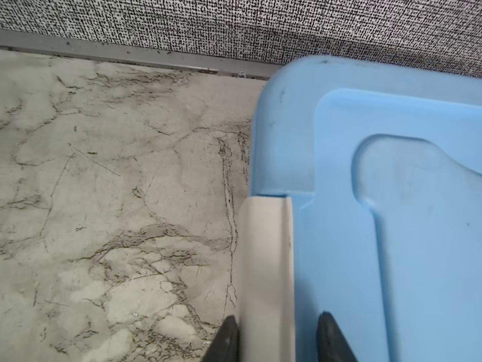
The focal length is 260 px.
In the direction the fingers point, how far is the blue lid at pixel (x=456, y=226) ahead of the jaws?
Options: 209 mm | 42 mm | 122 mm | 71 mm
42 mm
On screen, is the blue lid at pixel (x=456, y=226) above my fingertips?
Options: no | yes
yes
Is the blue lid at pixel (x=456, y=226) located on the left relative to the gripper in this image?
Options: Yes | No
No
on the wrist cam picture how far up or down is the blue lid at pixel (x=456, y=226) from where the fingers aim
Up 13 mm
